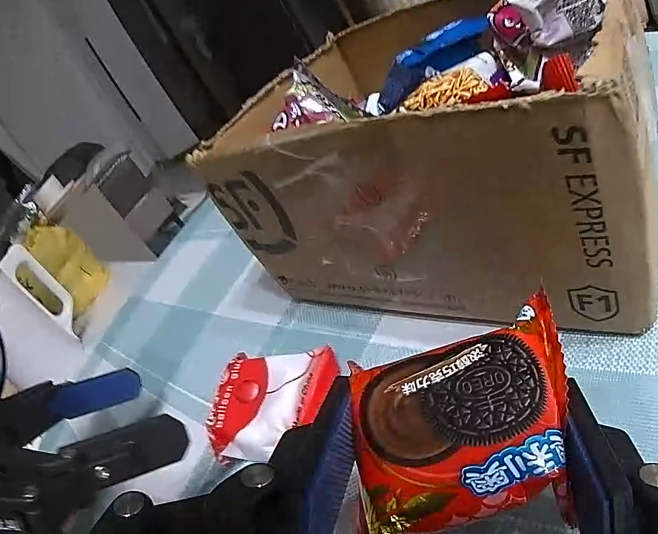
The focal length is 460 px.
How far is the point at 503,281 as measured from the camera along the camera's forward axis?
0.15 m

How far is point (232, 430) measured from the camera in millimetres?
198

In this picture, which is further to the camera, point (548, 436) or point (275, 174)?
point (275, 174)

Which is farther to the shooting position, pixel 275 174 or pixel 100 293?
pixel 100 293

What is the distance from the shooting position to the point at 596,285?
0.410 ft

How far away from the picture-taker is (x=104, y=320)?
76.1 centimetres

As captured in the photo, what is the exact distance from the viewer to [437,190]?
0.422ft

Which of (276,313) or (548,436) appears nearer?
(548,436)

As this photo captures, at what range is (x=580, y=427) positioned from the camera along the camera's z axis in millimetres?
82

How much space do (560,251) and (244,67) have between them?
89.91 inches

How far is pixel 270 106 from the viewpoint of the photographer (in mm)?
253

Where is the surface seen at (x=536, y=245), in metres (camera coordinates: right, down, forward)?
(0.061, -0.007, 0.125)

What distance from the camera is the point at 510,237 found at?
128mm

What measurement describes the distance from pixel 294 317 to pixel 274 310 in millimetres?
24

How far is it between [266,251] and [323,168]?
0.09 metres

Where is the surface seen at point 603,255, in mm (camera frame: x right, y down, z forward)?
(79, -4, 114)

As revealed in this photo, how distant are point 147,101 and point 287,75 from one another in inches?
113.90

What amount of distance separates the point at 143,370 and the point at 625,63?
36.3cm

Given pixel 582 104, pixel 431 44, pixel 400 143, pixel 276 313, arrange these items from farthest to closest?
pixel 276 313
pixel 431 44
pixel 400 143
pixel 582 104

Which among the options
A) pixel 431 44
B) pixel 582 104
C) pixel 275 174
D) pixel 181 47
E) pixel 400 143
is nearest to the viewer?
pixel 582 104

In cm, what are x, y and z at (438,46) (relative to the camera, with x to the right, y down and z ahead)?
(4.7, -10.5, 19.3)

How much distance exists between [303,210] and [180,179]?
8.861ft

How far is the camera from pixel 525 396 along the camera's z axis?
0.300 feet
